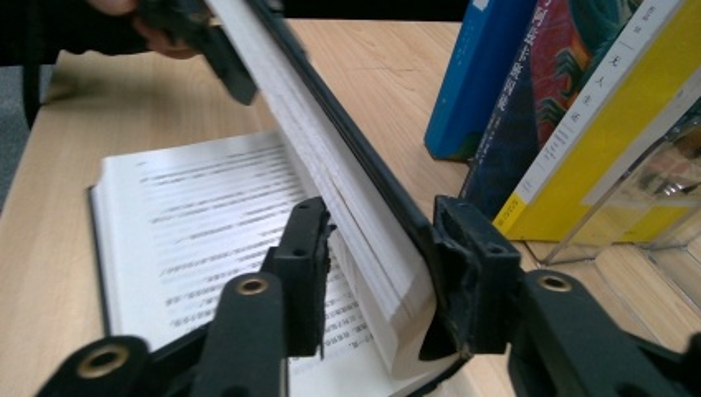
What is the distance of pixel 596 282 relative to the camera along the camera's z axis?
251 mm

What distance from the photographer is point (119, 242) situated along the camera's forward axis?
21.9 cm

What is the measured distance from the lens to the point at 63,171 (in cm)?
25.3

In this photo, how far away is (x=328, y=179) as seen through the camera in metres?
0.14

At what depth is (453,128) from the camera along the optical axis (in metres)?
0.30

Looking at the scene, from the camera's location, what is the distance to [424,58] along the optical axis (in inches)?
18.78

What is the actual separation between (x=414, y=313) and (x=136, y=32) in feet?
0.93

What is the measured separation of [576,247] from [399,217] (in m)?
0.20

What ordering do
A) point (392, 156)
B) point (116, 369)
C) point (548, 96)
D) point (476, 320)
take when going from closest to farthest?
point (116, 369)
point (476, 320)
point (548, 96)
point (392, 156)

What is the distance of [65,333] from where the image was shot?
0.588ft

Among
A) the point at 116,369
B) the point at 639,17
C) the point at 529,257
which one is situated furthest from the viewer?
the point at 529,257

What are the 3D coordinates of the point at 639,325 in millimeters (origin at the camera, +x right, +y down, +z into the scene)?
(187, 82, 231)

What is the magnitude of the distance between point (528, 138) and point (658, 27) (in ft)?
0.29

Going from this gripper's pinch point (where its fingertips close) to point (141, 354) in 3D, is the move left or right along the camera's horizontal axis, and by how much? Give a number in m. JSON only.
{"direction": "left", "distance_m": 0.041}

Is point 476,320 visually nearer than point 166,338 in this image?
Yes

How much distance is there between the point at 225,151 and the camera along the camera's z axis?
0.29 m

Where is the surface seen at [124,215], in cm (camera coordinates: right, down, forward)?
(-14.7, 1.1, 23.4)

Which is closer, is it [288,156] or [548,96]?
[548,96]

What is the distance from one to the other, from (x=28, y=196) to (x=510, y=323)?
0.29 m

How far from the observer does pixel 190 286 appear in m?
0.20

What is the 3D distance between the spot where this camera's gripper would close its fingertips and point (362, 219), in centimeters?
0.9

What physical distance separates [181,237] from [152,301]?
0.147 ft

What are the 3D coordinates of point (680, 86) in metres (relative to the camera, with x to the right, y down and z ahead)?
(0.165, -0.056, 0.178)

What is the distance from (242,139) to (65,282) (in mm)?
158

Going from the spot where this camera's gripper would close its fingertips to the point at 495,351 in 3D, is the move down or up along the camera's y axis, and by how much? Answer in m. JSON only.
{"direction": "down", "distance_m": 0.026}

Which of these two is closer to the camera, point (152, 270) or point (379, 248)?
point (379, 248)

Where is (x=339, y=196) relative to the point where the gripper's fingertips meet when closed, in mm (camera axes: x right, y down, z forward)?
(-12, -7, 18)
